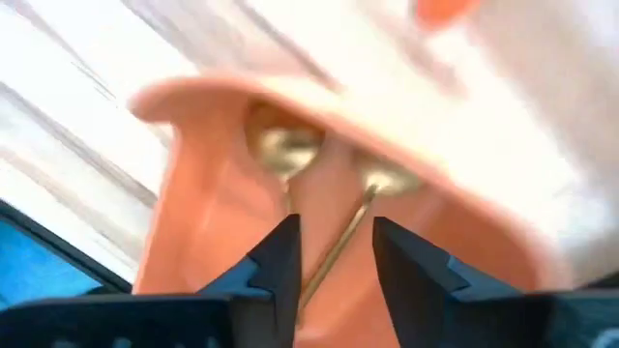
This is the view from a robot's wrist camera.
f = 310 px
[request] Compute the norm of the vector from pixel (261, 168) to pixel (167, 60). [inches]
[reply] 2.9
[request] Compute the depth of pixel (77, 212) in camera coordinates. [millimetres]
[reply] 223
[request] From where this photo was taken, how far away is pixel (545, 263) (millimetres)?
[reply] 183
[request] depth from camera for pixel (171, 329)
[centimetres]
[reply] 3.5
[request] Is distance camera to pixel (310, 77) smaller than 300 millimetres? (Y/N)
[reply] Y.
